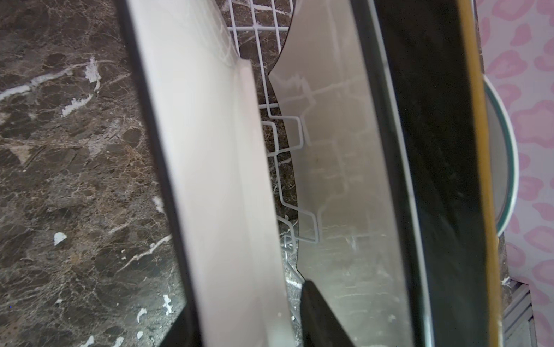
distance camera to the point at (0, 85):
17 cm
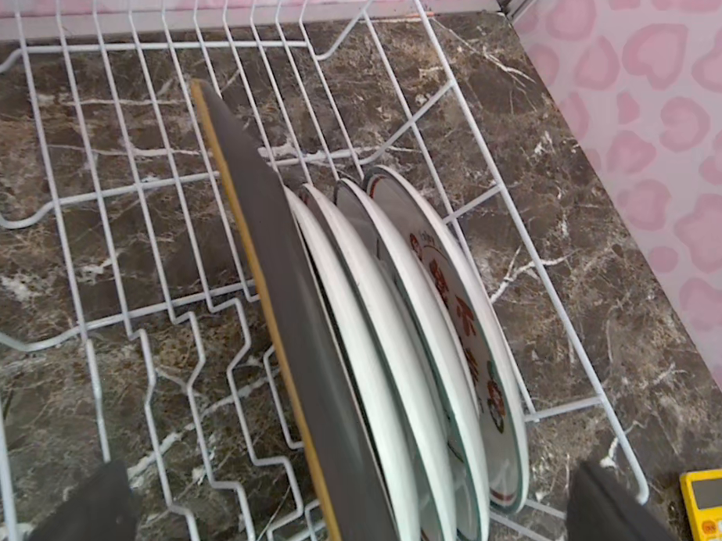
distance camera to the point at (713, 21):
56 cm
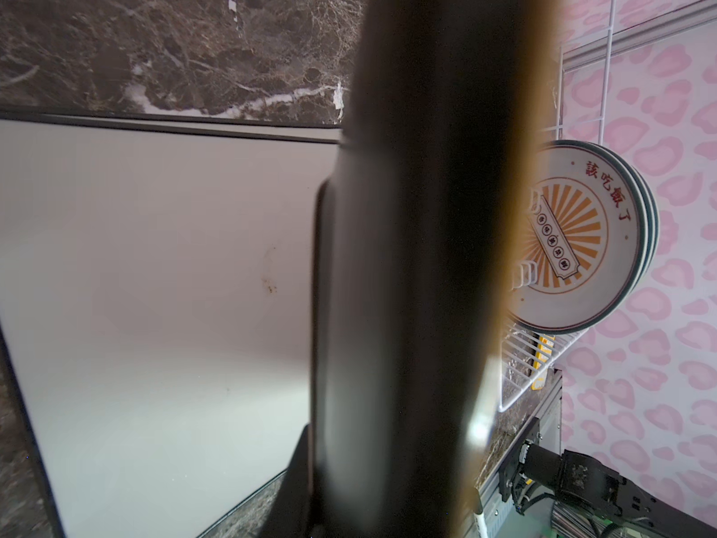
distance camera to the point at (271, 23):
21 cm
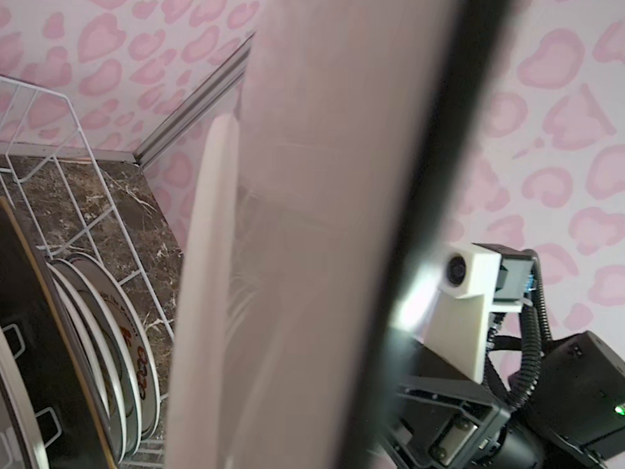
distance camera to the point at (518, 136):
77 cm
